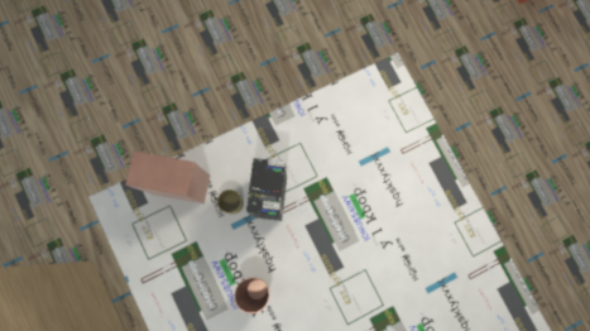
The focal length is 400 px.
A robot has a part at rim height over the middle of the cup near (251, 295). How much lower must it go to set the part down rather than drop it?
3.3 inches
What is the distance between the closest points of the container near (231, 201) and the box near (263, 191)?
0.9 inches
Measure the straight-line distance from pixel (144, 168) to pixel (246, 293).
10.6 inches
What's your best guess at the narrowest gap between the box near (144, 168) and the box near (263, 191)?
3.5 inches
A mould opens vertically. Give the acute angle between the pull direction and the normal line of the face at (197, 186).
90°
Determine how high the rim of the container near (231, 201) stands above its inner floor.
1.6 inches
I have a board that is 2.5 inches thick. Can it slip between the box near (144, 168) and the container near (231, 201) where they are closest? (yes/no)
no
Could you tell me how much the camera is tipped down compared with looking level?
78°
